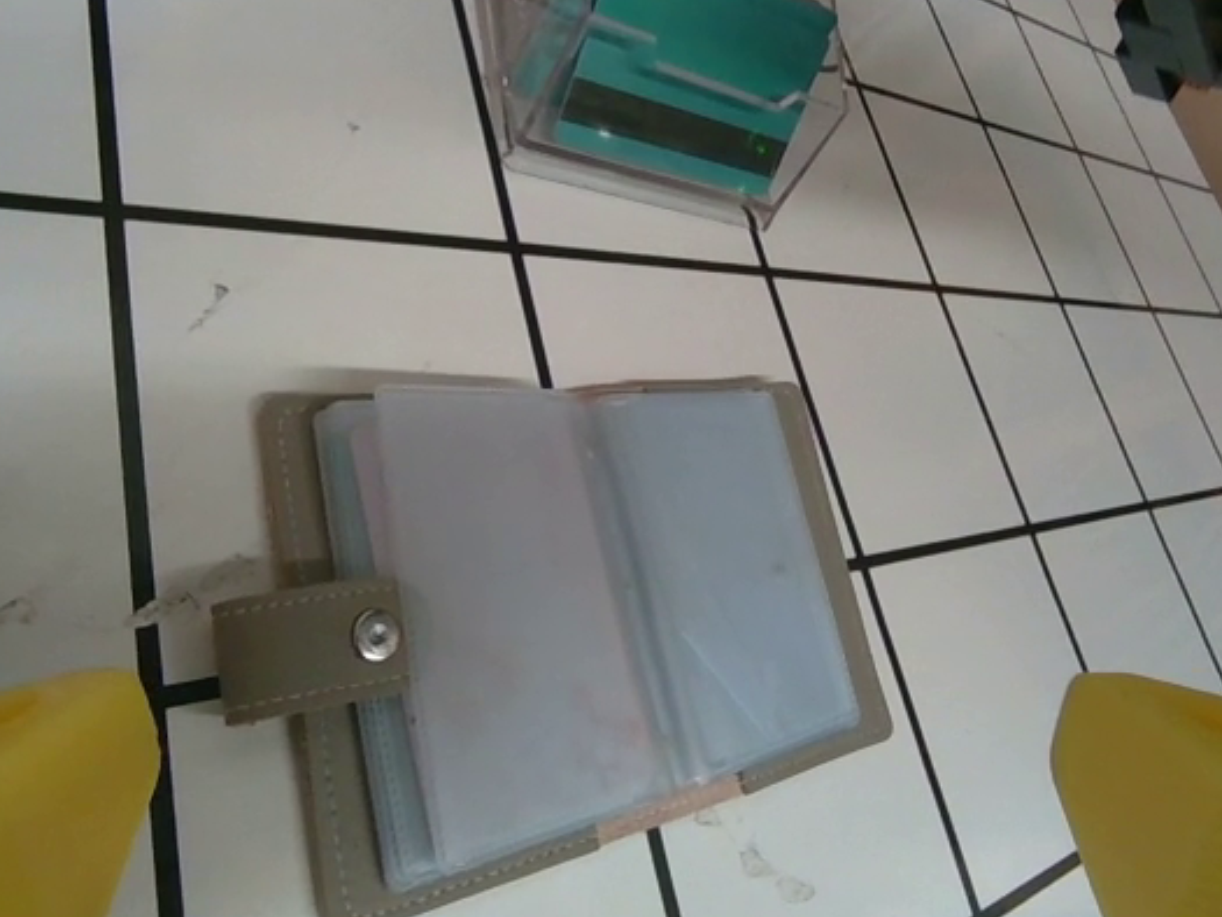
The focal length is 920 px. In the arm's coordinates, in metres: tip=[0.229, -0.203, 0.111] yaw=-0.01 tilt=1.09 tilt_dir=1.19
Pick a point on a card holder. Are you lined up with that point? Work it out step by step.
Card holder: at (608, 573)
Where the gripper would land, going straight down: (284, 795)
Gap right in the picture ~ 0.064 m
Gap up in the picture ~ 0.050 m
Picture right, in the arm's axes = (cos(yaw), sin(yaw)) = (cos(-0.01), sin(-0.01)) = (1.000, -0.010)
Picture up, in the arm's axes = (-sin(yaw), cos(yaw)) = (0.010, 1.000)
Move = gap right * picture right + gap up * picture up = 0.064 * (1.000, -0.010) + 0.050 * (0.010, 1.000) = (0.065, 0.049) m
New position = tip + move = (0.229, -0.203) + (0.065, 0.049) = (0.294, -0.154) m
Distance to move = sqrt(0.065**2 + 0.049**2) = 0.081 m
Lined up (within 0.02 m)? 0.081 >= 0.02, so no
